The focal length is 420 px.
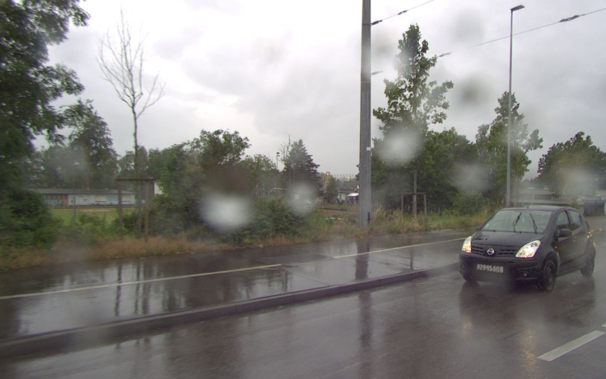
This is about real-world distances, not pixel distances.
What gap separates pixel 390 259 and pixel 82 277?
6729mm

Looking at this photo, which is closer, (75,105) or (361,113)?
(75,105)

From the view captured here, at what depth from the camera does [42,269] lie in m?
8.31

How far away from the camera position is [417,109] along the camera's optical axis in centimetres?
1838

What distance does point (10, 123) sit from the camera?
998cm

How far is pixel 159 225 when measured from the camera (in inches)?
422

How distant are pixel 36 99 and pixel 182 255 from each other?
5092 millimetres

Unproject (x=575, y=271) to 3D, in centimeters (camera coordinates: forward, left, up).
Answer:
(752, -515, -150)

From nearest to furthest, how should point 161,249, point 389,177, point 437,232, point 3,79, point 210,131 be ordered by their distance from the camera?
1. point 3,79
2. point 161,249
3. point 210,131
4. point 437,232
5. point 389,177

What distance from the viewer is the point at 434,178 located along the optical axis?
191 ft

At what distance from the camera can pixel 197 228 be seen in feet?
35.0

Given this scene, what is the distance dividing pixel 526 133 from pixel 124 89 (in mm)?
24603

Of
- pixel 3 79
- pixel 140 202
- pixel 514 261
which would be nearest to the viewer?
pixel 514 261

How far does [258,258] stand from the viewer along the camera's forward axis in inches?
369

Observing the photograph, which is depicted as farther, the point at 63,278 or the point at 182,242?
the point at 182,242

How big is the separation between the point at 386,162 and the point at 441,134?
46.8 metres

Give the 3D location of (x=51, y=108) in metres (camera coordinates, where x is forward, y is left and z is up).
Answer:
(10.75, 6.21, 1.93)

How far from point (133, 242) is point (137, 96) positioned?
11.2 ft

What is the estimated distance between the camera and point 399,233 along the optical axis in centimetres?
1523

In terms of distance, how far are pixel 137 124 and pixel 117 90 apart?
980 mm

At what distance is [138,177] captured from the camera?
9955 millimetres

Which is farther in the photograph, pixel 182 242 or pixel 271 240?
pixel 271 240

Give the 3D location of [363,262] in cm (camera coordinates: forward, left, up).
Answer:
(913, -136, -156)
